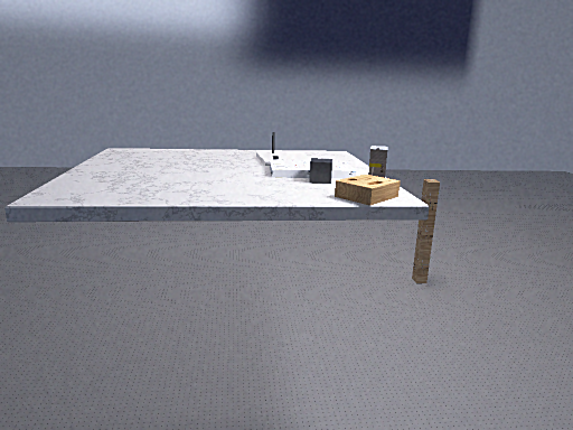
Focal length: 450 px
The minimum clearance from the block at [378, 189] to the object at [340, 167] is 11.1 cm.
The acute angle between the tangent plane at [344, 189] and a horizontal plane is 89°.
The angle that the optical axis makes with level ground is 17°.
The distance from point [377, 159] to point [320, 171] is 13.4 cm.
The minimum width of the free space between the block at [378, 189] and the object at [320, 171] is 7.7 cm.
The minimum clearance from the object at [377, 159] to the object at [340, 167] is 5.8 cm.
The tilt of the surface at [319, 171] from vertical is 0°.
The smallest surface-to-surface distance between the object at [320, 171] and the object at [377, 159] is 8.3 cm.
